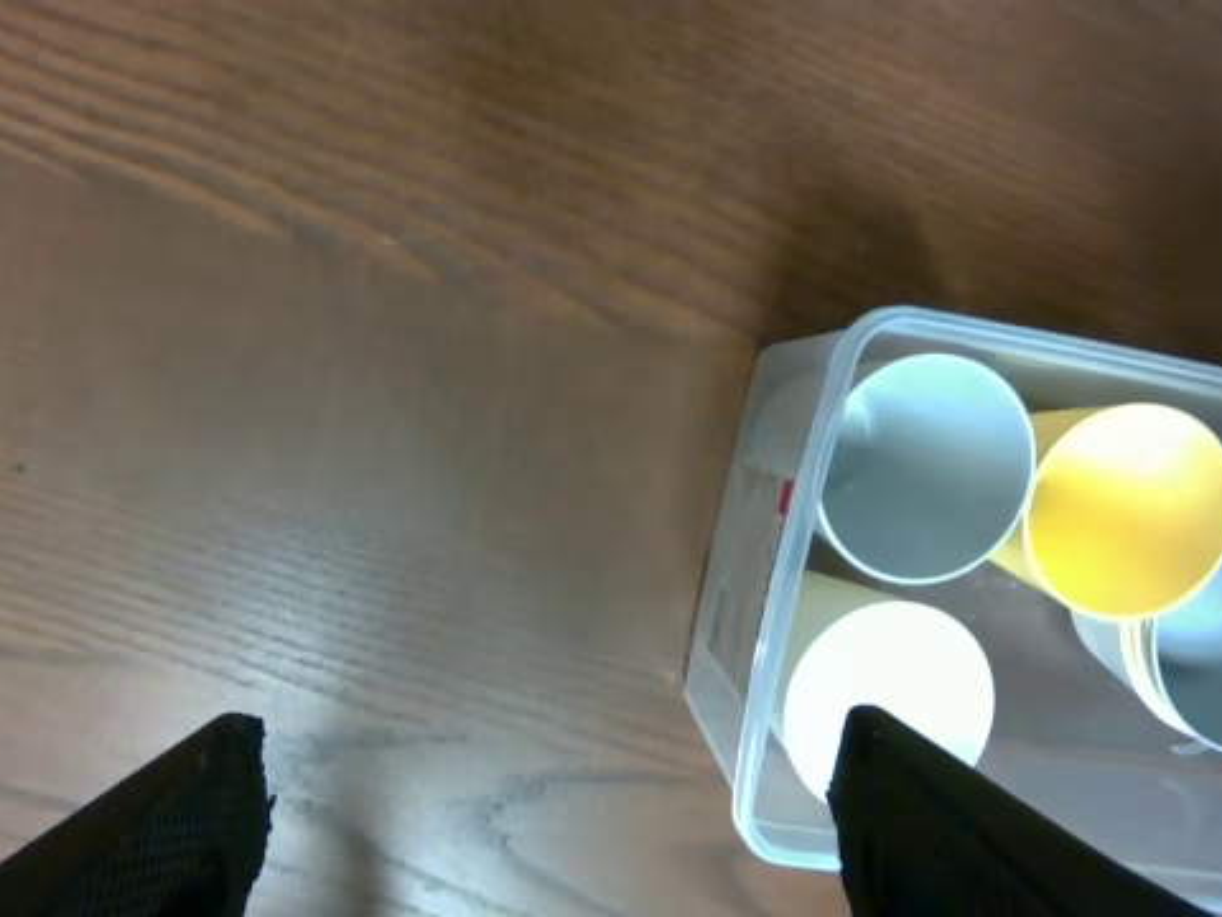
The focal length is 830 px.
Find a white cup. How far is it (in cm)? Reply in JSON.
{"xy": [930, 472], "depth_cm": 31.4}
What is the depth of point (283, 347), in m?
0.325
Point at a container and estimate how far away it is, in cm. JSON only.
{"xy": [1220, 824], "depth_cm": 41.5}
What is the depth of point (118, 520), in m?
0.326
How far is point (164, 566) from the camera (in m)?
0.331
